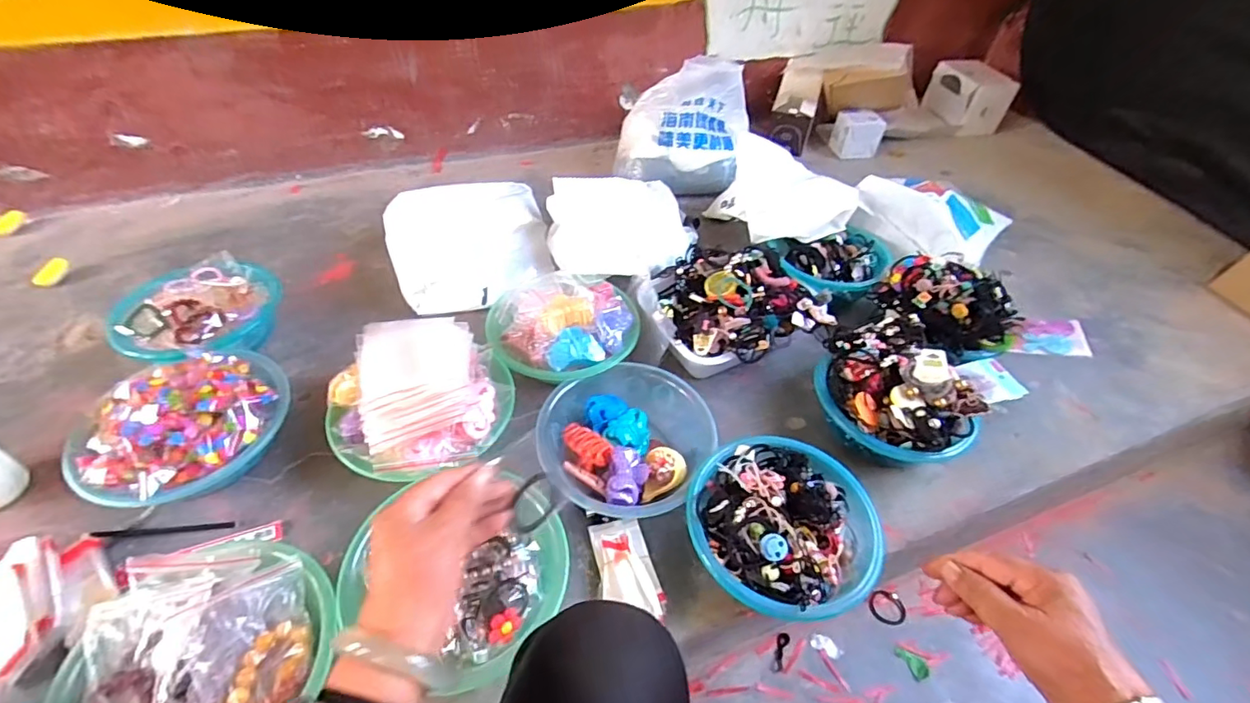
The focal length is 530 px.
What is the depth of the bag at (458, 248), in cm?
101.7
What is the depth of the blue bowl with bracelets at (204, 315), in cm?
85.5
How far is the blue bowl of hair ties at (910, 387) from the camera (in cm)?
78.7
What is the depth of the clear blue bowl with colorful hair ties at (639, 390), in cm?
75.3
